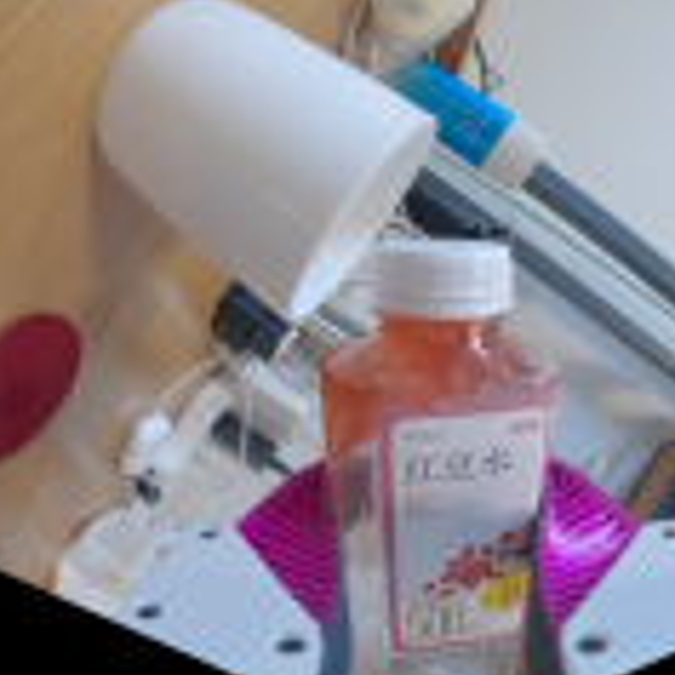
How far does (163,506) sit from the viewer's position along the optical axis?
0.556 meters

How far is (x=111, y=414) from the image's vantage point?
30.9 cm

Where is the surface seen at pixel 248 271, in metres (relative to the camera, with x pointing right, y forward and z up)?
(-0.024, 0.131, 0.017)

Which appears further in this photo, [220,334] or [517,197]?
[517,197]

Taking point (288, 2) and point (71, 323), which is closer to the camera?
point (288, 2)

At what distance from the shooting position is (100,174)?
15.7 centimetres

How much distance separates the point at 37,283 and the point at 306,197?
0.118 metres

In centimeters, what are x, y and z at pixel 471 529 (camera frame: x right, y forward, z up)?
(2.9, 10.8, -4.6)

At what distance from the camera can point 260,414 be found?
46.8 cm

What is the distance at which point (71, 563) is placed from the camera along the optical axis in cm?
36.0

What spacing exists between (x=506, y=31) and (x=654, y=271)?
462mm

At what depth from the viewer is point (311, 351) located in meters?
0.455

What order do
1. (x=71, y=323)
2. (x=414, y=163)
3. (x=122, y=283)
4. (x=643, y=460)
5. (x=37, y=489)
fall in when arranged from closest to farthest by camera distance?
(x=414, y=163) < (x=71, y=323) < (x=122, y=283) < (x=37, y=489) < (x=643, y=460)

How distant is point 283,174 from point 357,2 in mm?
169

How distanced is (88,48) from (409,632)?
0.586 feet

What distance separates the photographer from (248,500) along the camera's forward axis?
1.904 ft

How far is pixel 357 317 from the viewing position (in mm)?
466

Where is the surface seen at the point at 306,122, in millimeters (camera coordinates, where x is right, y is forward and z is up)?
(-9, 112, 51)

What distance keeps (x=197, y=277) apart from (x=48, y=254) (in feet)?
0.479

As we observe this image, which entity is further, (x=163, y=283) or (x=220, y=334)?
(x=220, y=334)

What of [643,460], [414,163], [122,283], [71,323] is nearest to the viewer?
[414,163]

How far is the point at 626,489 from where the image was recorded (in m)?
0.554

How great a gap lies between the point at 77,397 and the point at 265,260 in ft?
0.607
